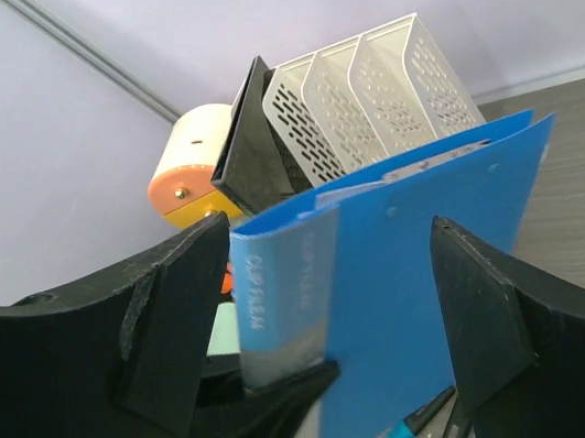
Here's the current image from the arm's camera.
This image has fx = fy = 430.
my fingertips and the blue folder at pixel <331, 264>, less than 20cm apart?
A: No
B: Yes
B: Yes
